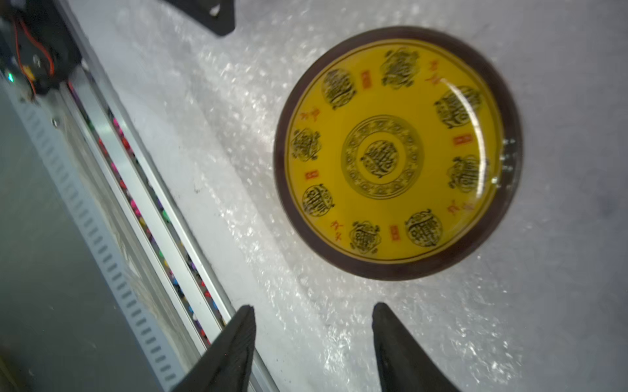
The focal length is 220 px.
1. Lateral shift needed to align the end effector with the bubble wrap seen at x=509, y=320 (inches)?
Something like 5.5 inches right.
2. tcp to the bubble wrap along the approach axis, how far
(in inches)
Something like 1.6 inches.
3. From the wrist camera, does the yellow patterned plate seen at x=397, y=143 show up left or right of the gripper?
Right.
4. need the TCP aimed at the yellow patterned plate, camera frame up or down?
Should be up.
5. If the end effector travels 2 inches straight along where it's pointed, does it stop short of the yellow patterned plate?
yes
